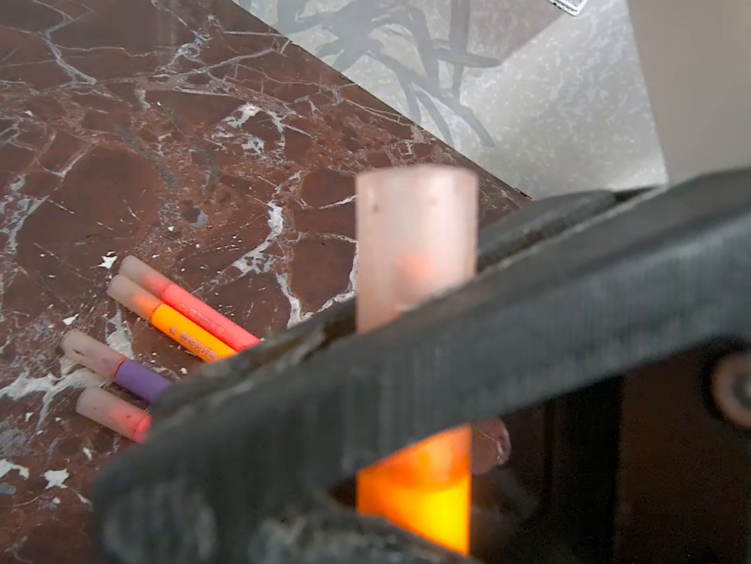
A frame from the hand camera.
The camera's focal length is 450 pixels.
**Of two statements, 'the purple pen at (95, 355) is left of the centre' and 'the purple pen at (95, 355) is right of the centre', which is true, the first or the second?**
the first

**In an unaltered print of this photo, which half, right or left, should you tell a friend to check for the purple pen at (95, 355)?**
left

